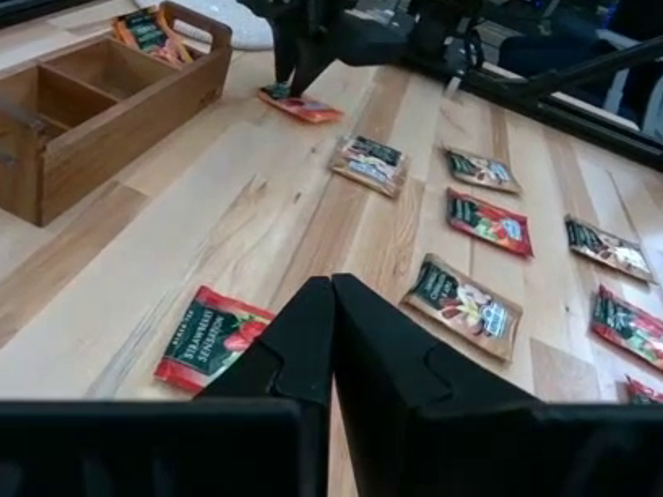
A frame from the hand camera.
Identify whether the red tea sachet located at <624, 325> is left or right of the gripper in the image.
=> right
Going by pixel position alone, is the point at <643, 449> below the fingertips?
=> yes
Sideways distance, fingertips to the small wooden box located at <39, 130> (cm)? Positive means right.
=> -14
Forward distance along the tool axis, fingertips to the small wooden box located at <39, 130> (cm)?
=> 17
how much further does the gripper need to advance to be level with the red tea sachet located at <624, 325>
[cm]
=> 24
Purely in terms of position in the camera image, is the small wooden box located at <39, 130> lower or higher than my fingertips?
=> higher
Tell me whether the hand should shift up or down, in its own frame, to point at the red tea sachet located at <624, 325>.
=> down
